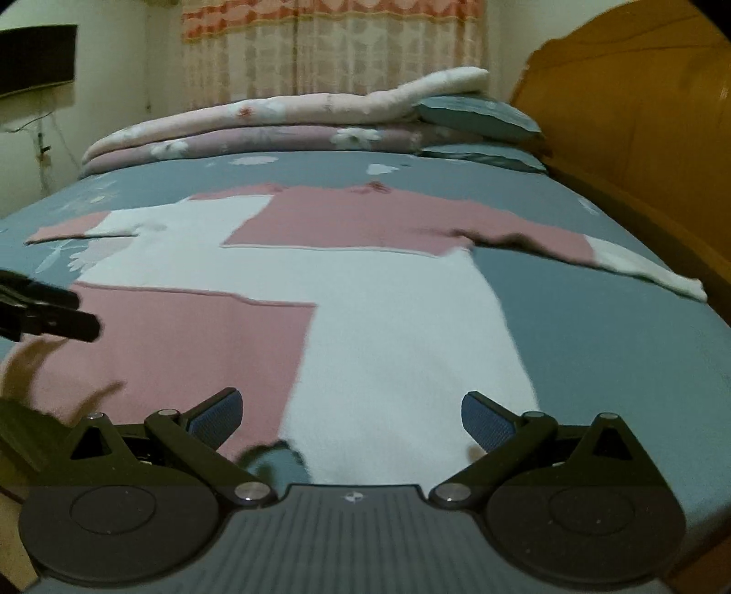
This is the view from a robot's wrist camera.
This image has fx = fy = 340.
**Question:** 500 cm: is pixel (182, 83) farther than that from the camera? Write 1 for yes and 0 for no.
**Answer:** 0

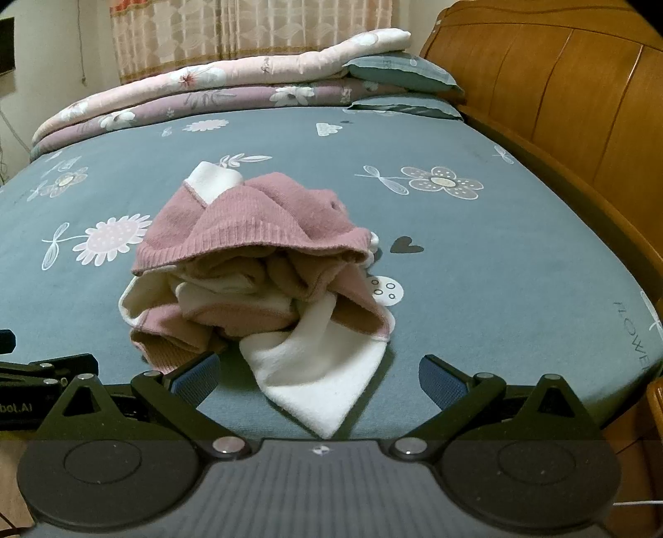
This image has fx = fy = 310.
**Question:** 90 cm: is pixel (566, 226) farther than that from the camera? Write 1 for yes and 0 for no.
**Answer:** 0

